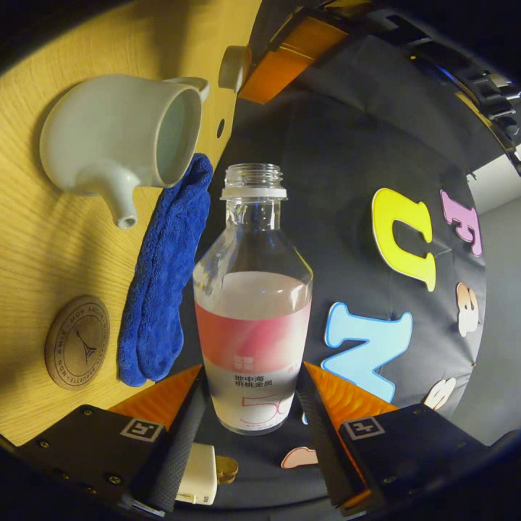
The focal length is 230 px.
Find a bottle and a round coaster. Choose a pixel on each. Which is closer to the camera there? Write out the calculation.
Bottle: pixel (251, 273), depth ≈ 9.0 cm
Round coaster: pixel (77, 337), depth ≈ 13.6 cm
Comparison: 9.0 < 13.6
Closer: bottle
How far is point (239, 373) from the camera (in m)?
0.097
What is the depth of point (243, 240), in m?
0.095
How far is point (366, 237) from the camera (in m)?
0.552
